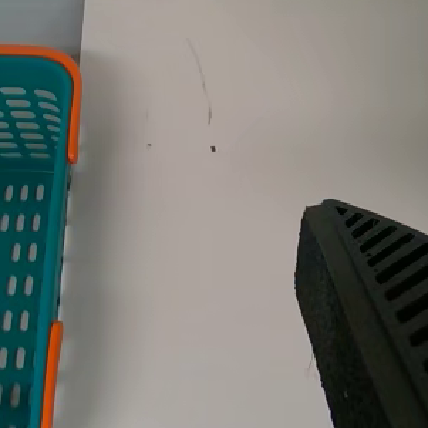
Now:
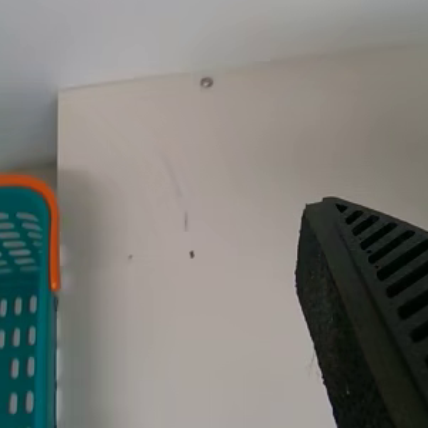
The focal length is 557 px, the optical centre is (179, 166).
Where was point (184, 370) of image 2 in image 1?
[195, 262]
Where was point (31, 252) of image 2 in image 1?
[44, 137]
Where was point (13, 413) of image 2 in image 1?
[11, 294]
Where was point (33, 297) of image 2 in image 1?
[40, 186]
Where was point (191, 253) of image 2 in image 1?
[213, 149]
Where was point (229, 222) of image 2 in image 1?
[255, 123]
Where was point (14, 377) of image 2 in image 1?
[15, 260]
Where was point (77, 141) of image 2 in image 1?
[102, 27]
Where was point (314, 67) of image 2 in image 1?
out of view
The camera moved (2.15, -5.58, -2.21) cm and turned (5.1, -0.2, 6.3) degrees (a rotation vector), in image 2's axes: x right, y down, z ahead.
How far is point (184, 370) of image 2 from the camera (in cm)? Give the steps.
Same point in image 1: (195, 262)
Lens distortion: small
Corrected for the turn = (195, 262) rotated by (-5.1, 0.2, -6.3) degrees = (211, 311)
Parallax in y = 311 − 370 = -59 px
Pixels from centre = 311 − 166 = 145 px
Depth = (focal length × move down − pixels from centre × move ahead) ÷ parallax = (557 × (-5.58) − 145 × (-2.21)) ÷ (-59) = (-3108.06 − (-320.45)) ÷ (-59) = -2787.61 ÷ (-59) = 47.2 cm
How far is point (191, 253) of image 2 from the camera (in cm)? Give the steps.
Same point in image 1: (213, 149)
Lens distortion: small
Corrected for the turn = (213, 149) rotated by (-5.1, 0.2, -6.3) degrees = (216, 195)
Parallax in y = 195 − 253 = -58 px
Pixels from centre = 195 − 166 = 29 px
Depth = (focal length × move down − pixels from centre × move ahead) ÷ parallax = (557 × (-5.58) − 29 × (-2.21)) ÷ (-58) = (-3108.06 − (-64.09)) ÷ (-58) = -3043.97 ÷ (-58) = 52.5 cm
